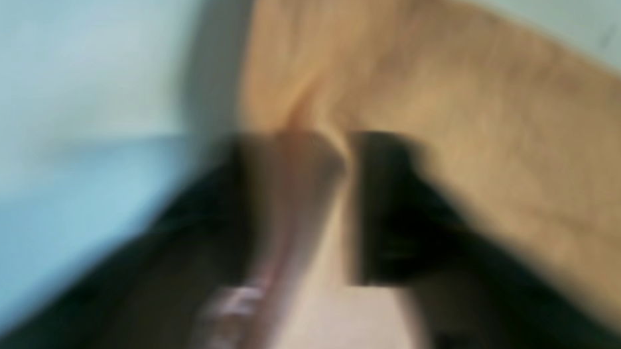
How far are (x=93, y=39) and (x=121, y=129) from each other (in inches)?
1.10

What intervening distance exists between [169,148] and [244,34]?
44 millimetres

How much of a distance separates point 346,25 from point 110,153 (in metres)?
0.086

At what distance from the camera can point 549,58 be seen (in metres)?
0.141

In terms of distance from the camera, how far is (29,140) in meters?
0.103

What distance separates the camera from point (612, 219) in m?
0.151

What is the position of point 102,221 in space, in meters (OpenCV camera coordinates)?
(-0.062, 0.014, 0.108)

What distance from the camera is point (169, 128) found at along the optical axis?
0.114m

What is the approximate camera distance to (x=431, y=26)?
0.130 m

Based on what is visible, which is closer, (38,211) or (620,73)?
(38,211)

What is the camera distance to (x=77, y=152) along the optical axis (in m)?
0.107

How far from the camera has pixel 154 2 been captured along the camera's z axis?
0.113 meters

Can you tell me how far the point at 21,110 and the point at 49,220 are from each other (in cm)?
3.2

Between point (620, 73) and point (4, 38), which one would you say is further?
point (620, 73)

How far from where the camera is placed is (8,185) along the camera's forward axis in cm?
10.2

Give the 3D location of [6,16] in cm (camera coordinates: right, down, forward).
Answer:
(-8.7, -4.5, 10.3)

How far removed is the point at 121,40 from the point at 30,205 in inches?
2.17

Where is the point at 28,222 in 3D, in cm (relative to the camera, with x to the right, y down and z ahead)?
(-8.0, 1.4, 10.3)

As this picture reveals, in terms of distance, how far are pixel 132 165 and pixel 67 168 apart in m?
0.017

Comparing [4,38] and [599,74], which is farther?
[599,74]

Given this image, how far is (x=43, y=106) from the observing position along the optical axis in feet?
0.342
